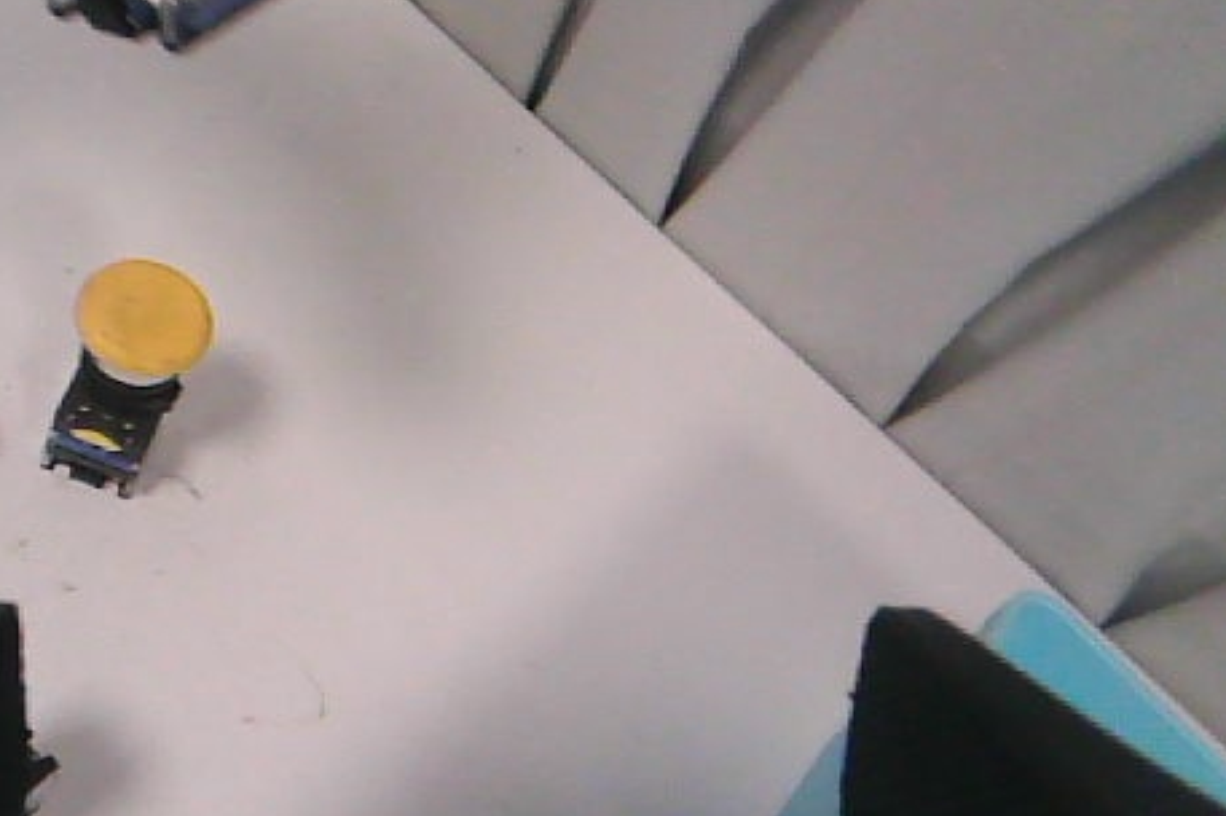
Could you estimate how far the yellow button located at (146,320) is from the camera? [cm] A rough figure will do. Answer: ~36 centimeters
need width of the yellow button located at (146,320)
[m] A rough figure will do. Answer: ~0.04 meters
